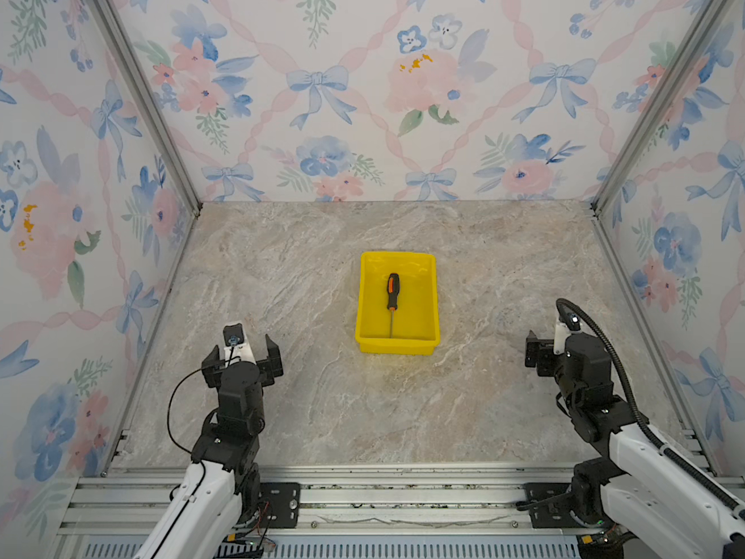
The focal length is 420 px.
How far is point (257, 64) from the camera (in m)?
0.94
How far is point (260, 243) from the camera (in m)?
1.14
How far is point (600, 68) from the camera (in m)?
0.94
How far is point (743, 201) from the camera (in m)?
0.78
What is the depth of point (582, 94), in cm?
99.5
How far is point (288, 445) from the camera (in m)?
0.82
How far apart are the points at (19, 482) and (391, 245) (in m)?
0.85
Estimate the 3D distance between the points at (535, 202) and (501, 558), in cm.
87.4
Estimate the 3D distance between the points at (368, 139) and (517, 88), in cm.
37.5
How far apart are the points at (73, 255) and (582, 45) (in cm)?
109.2
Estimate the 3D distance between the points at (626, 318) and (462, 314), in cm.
39.0
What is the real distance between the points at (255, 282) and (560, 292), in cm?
75.7
